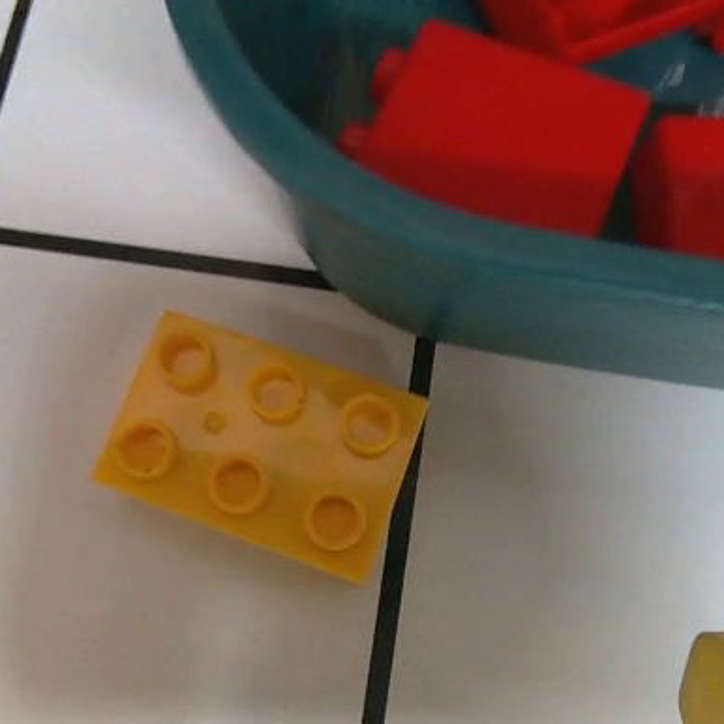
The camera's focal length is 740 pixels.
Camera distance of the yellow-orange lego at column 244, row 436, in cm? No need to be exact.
Its depth is about 12 cm.
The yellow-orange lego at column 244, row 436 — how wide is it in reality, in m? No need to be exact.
0.03 m, roughly.
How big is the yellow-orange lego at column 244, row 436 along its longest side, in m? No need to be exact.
Maybe 0.05 m.
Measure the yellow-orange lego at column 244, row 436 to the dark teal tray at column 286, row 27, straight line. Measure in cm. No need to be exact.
My estimate is 7 cm.
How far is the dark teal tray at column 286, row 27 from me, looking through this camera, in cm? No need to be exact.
Approximately 13 cm.
